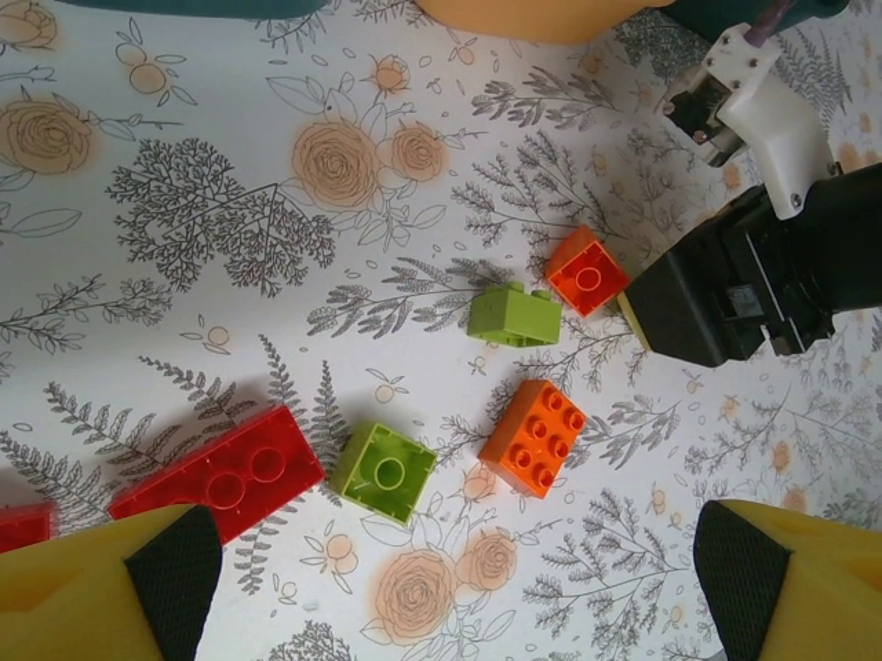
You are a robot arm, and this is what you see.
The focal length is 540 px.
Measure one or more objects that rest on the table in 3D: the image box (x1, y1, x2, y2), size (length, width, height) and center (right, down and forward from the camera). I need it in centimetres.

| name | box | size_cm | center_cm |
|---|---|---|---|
| green toy brick | [329, 423, 435, 525] | [3.5, 3.1, 2.3] | [-2.6, 5.7, 22.3] |
| green toy brick | [467, 282, 562, 347] | [3.3, 2.6, 3.2] | [3.3, -0.6, 25.6] |
| orange toy brick | [478, 380, 586, 499] | [4.9, 3.4, 2.3] | [4.3, 5.2, 26.0] |

